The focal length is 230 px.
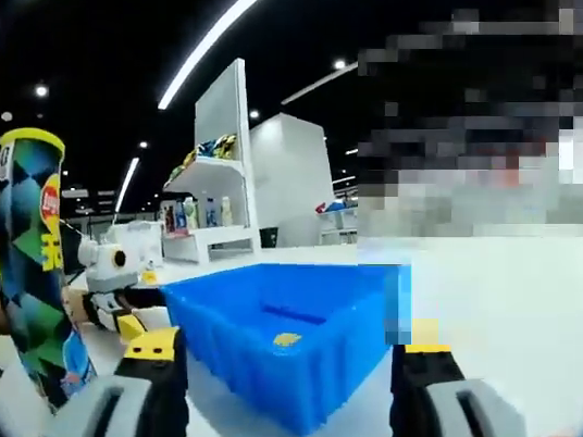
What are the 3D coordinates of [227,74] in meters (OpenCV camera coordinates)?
(-0.472, -1.080, 1.421)

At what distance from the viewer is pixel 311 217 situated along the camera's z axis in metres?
2.957

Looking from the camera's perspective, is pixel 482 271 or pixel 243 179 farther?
pixel 243 179

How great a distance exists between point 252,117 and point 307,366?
3837 millimetres

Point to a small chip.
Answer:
[287, 338]

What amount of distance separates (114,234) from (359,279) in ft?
3.857

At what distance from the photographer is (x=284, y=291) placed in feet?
1.016

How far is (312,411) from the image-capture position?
3.61 inches

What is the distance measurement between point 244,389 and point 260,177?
3.321m

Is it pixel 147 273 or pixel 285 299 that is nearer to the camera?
pixel 285 299

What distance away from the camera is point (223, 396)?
135 millimetres

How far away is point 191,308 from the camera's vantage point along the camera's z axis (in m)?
0.162

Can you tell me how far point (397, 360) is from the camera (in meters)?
0.075

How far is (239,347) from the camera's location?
0.115 m

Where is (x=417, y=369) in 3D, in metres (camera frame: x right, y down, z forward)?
(0.045, 0.054, 0.060)

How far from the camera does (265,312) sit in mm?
322

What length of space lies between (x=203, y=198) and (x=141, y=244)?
0.614m

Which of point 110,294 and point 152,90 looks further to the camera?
point 152,90
